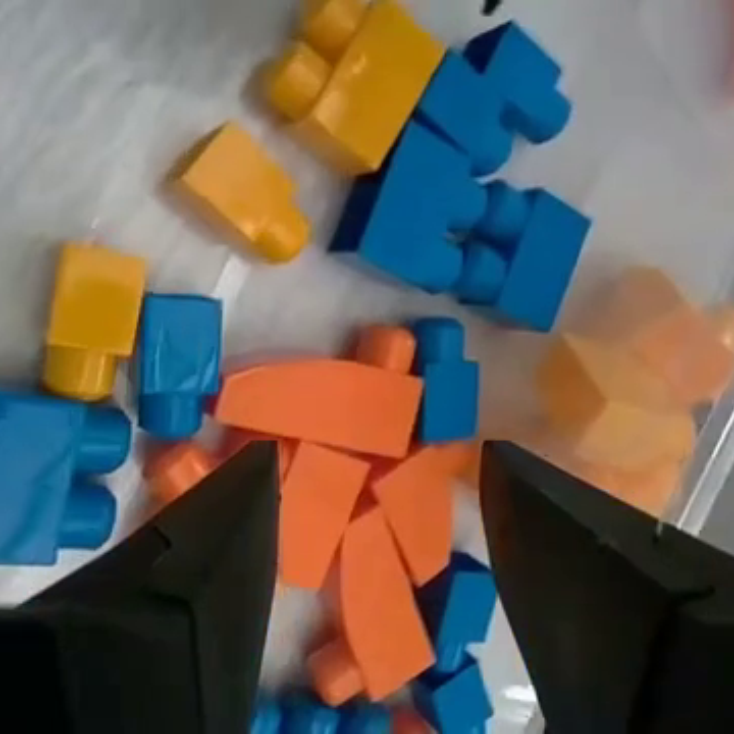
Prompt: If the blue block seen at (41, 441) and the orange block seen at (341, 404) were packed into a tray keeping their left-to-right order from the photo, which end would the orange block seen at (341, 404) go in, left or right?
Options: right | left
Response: right

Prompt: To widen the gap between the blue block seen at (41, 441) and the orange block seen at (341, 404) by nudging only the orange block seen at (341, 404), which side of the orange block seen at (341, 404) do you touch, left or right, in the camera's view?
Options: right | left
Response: left

